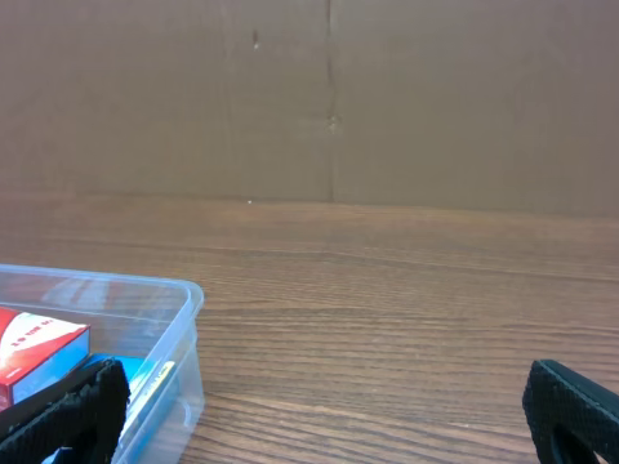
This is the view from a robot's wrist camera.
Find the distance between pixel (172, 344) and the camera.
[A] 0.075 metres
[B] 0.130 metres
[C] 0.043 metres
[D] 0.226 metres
[D]
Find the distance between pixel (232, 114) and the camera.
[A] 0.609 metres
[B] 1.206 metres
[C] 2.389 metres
[A]
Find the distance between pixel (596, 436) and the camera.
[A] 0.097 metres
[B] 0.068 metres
[B]
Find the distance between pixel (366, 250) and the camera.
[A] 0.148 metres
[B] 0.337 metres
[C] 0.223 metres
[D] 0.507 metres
[D]
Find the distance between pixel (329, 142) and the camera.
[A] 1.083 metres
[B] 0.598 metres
[B]
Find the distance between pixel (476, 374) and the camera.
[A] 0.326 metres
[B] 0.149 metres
[A]
